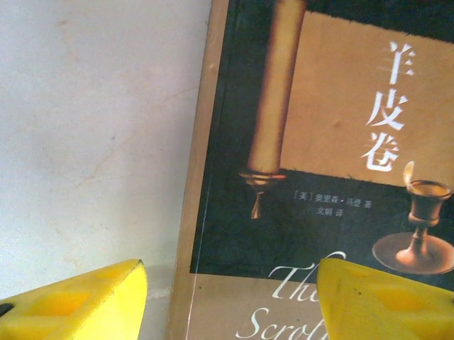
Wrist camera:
**In camera terms, does the TCP go up or down to point at the book seen at <322, 157>? Answer in a sentence.**
Camera frame says up.

**Tell me which way, left or right, the TCP should go for the book seen at <322, 157>. Answer in a sentence.**
It's right for the book seen at <322, 157>.

**Is the gripper going to be short of the book seen at <322, 157> even after moving 40 mm in the direction it points? Write 1 for yes and 0 for no.**
0

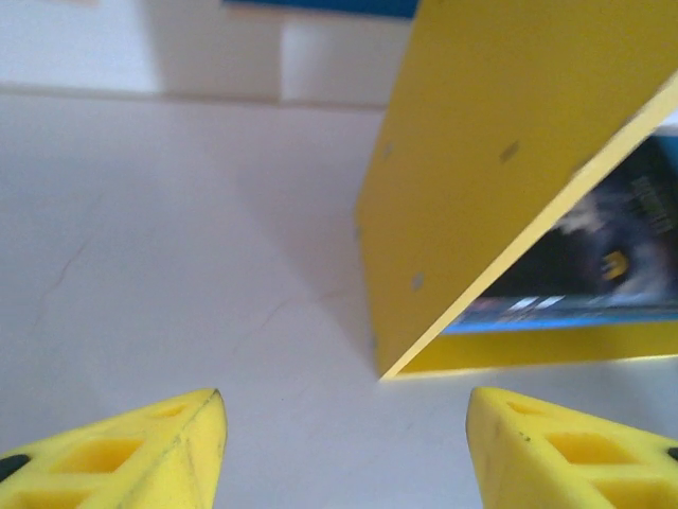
**Tell me which way, left or right, the TCP should go for the book seen at <604, 265>. Answer in a sentence.**
It's right for the book seen at <604, 265>.

**Is the gripper going to be short of the book seen at <604, 265> even after moving 87 mm in the direction it points? Write 1 for yes and 0 for no.**
1

